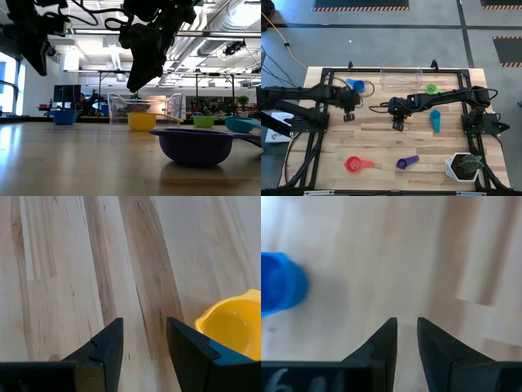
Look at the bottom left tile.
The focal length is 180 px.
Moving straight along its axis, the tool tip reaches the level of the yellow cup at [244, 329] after 6.1 centimeters.
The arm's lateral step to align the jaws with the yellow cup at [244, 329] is 10.7 centimeters right.
